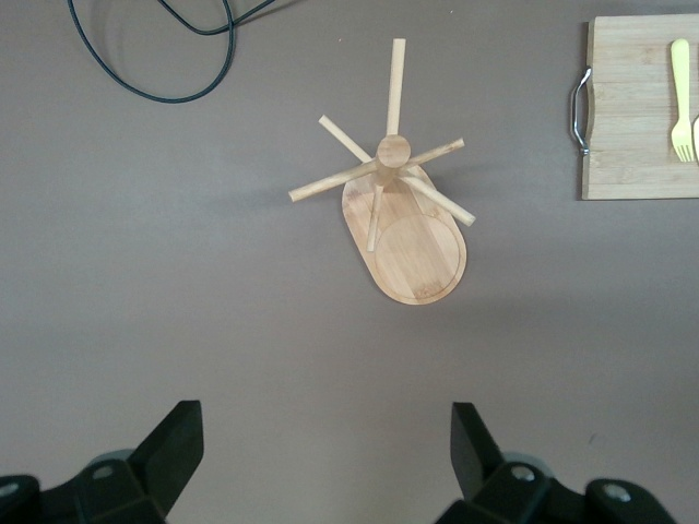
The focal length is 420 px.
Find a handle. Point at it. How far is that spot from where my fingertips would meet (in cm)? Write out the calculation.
Where the fingertips would meet: at (326, 426), depth: about 16.4 cm
Handle: at (680, 46), depth: about 55.0 cm
Forward = object depth - fingertip depth = 55.0 - 16.4 = 38.6 cm
Right of the fingertips: about 43.9 cm
Down from the fingertips: about -35.0 cm
Total distance = sqrt(forward^2 + right^2 + down^2) = sqrt(38.6^2 + 43.9^2 + (-35.0)^2) = 68.1 cm
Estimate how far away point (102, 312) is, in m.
0.615
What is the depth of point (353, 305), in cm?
61.4
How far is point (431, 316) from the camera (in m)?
0.615
